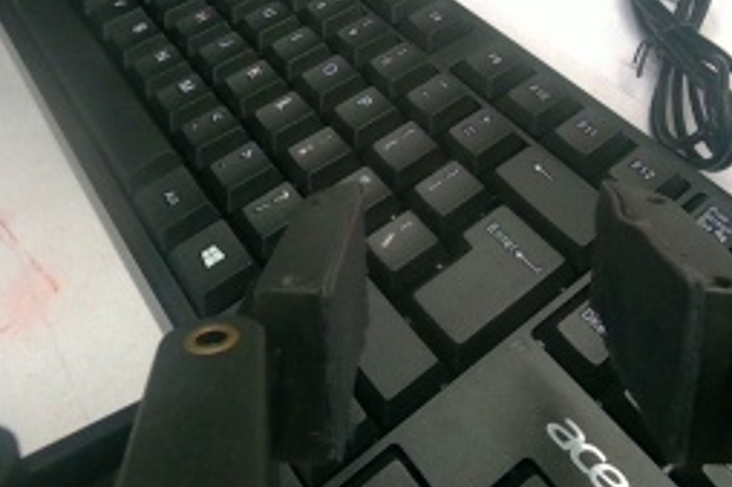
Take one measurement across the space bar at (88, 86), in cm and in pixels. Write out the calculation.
Actual span ~ 1.7 cm
Opposite edges: (70, 99), (116, 69)
Apparent span = sqrt((116 - 70)**2 + (99 - 69)**2) = 55 px
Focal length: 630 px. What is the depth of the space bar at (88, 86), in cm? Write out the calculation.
Distance from the camera = focal length * actual span / apparent span = 630 * 1.7 / 55 = 19.5 cm
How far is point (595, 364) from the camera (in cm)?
13.1
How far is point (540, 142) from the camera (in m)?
0.17
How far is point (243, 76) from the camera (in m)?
0.19
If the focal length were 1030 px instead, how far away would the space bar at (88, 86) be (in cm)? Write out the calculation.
Distance from the camera = focal length * actual span / apparent span = 1030 * 1.7 / 55 = 31.8 cm
